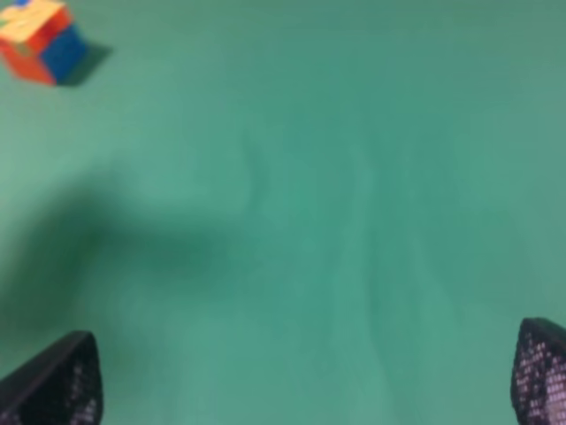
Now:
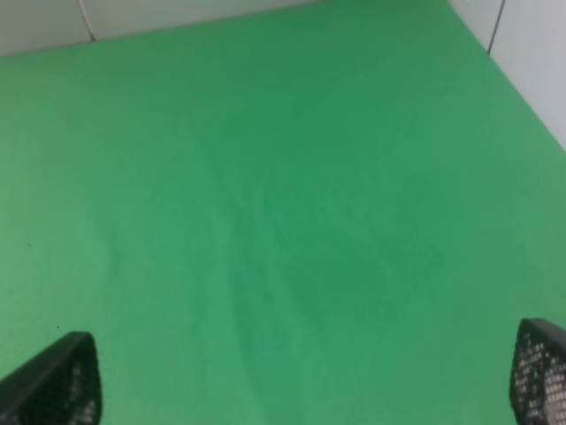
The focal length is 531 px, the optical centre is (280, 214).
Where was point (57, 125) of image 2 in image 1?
[222, 39]
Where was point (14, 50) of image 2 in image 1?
out of view
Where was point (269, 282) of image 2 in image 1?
[416, 234]
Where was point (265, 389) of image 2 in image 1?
[398, 343]
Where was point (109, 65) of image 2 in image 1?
out of view
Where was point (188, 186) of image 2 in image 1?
[343, 118]
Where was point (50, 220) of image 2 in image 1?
[207, 136]
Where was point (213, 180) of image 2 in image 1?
[370, 115]
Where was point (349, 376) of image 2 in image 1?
[493, 350]
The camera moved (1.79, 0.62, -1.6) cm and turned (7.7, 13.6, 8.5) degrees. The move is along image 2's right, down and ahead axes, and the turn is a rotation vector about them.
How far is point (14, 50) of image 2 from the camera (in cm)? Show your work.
Same point in image 1: out of view, so can't triangulate
Estimated depth ≈ 57.5 cm
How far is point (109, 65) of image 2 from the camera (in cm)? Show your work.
Same point in image 1: out of view, so can't triangulate
Estimated depth ≈ 57.6 cm
